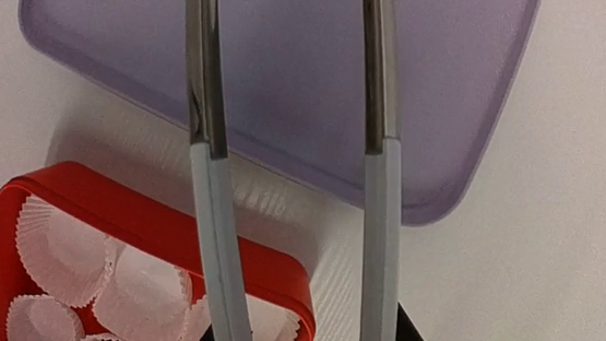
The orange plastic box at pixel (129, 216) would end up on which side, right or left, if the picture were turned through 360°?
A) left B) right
A)
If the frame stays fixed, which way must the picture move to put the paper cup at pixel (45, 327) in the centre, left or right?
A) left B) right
B)
